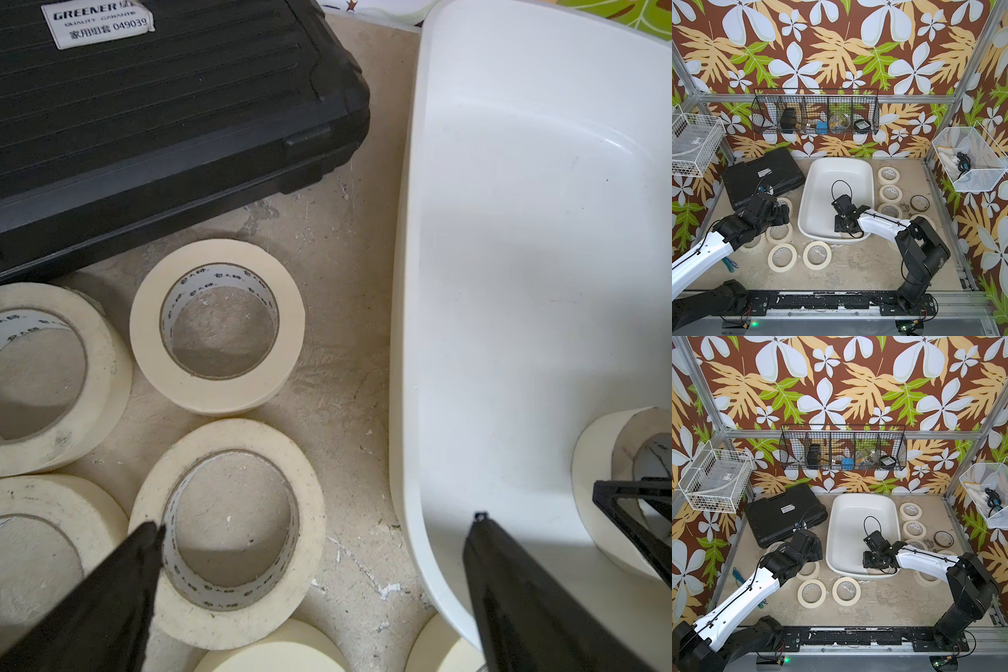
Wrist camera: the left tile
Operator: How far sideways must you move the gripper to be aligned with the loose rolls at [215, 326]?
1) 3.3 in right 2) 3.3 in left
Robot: 2) 3.3 in left
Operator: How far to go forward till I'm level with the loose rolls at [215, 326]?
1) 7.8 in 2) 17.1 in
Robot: 1) 7.8 in
